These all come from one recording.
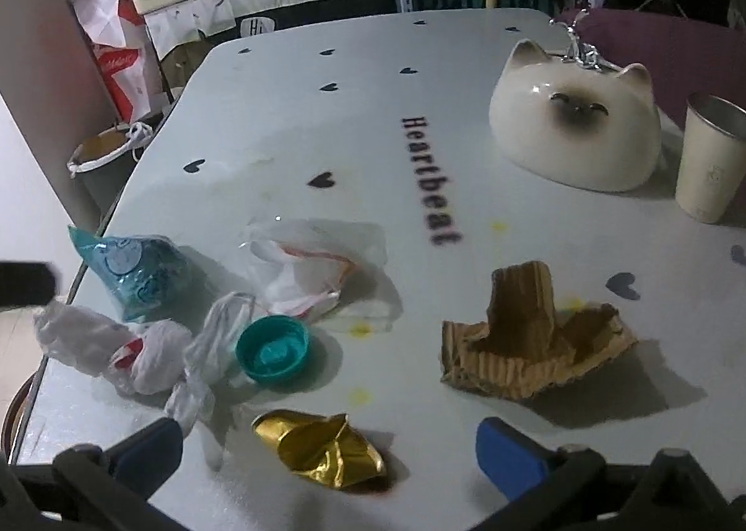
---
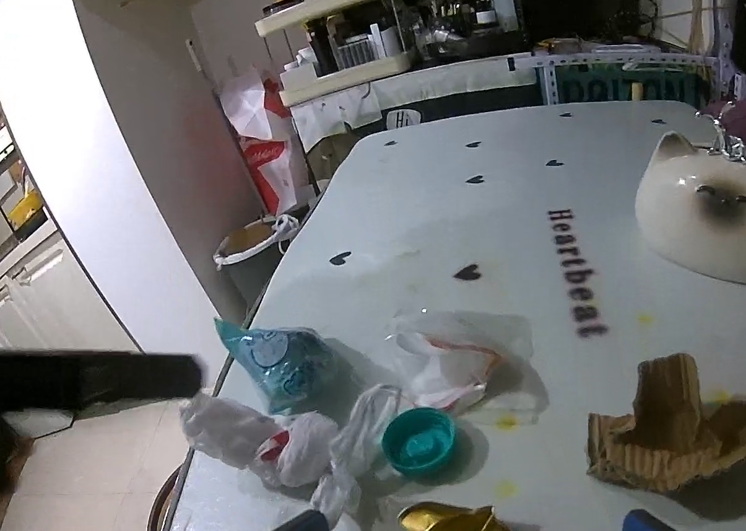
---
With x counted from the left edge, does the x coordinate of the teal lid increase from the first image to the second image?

yes

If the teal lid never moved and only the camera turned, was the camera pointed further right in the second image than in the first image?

no

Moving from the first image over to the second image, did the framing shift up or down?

up

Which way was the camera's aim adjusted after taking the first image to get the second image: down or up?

up

